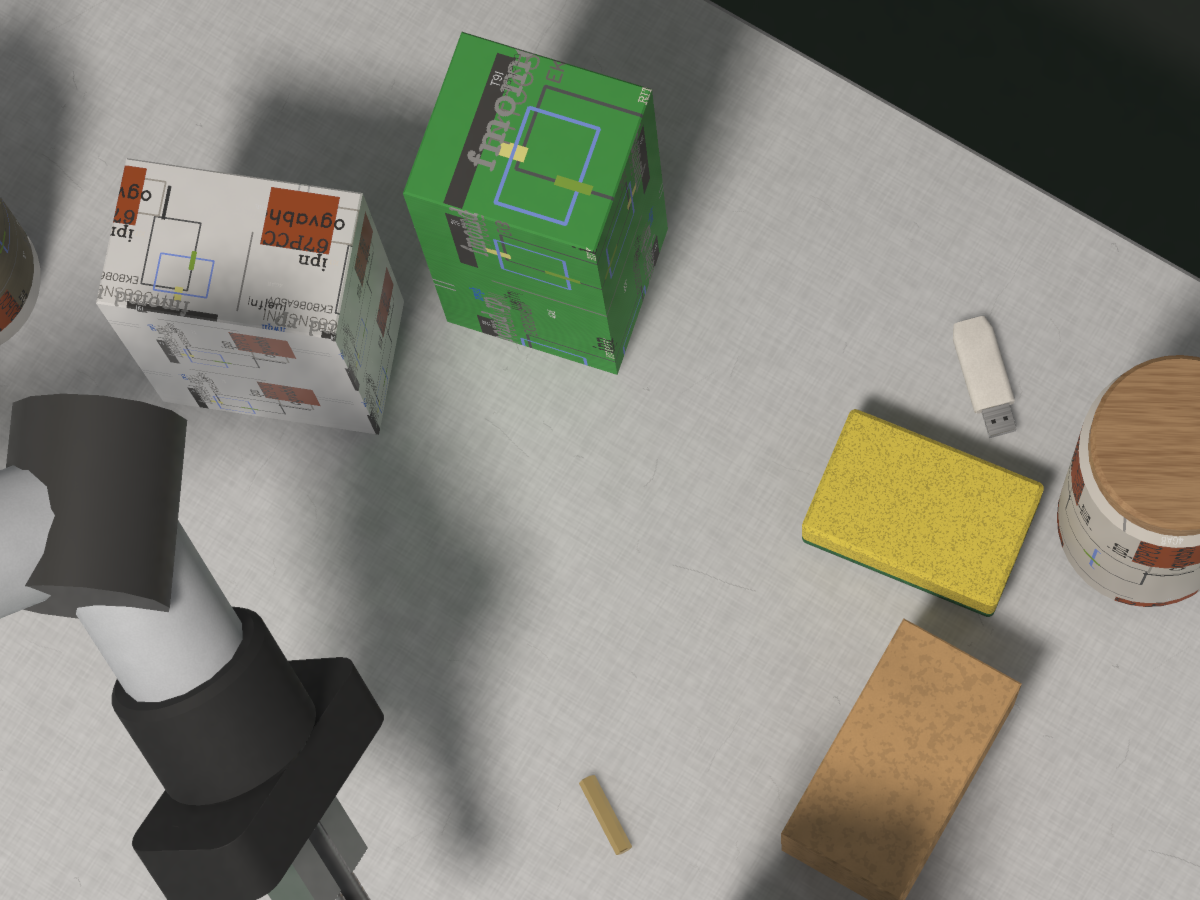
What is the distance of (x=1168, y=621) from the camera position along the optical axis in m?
1.531

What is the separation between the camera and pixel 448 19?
63.37 inches

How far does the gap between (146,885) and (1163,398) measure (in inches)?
18.59

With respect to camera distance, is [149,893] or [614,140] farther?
[149,893]

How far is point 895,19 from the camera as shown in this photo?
207.4 centimetres

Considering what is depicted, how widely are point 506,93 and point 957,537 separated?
27.8 centimetres

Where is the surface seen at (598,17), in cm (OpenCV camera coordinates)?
(-0.1, -19.1, 160.6)

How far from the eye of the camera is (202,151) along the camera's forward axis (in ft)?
5.253

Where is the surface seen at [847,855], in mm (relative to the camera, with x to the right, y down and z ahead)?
(99, 163, 1458)

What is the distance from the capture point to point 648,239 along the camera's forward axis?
60.18 inches

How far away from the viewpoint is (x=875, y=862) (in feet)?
4.781

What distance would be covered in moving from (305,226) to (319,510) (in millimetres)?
177

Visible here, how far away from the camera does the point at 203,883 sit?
1305 mm

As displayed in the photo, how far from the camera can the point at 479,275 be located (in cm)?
148.0

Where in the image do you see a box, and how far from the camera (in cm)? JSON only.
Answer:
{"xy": [252, 295], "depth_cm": 141.9}

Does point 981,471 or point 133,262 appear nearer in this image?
point 133,262

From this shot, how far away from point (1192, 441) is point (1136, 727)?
0.563 ft

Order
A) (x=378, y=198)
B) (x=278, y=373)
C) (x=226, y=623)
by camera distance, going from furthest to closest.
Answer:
1. (x=378, y=198)
2. (x=278, y=373)
3. (x=226, y=623)
